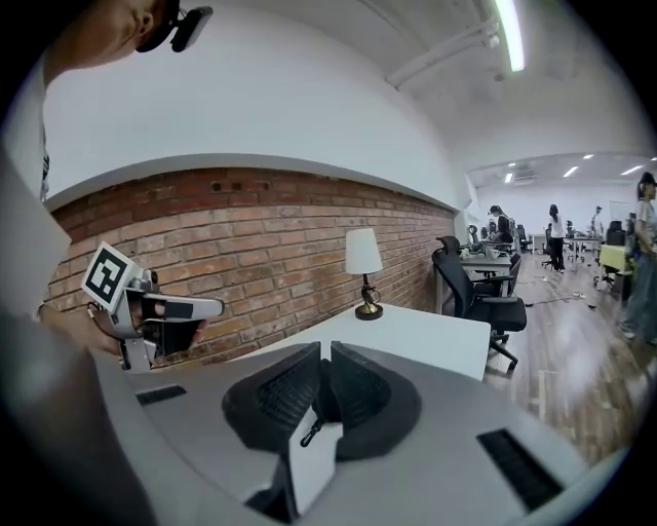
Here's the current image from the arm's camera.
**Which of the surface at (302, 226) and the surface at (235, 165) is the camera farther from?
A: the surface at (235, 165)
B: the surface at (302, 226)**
B

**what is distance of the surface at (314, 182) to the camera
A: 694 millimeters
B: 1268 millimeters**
A

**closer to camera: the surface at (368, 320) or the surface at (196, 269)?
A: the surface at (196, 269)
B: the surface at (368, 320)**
A

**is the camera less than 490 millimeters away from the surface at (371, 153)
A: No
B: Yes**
A

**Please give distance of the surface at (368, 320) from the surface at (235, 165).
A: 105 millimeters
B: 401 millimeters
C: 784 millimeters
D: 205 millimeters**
C

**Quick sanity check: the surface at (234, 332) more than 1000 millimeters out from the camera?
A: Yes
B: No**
B

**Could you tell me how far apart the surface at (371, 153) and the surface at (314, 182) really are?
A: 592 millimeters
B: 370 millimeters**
B

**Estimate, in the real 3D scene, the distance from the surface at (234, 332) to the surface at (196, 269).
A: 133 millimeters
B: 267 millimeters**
B

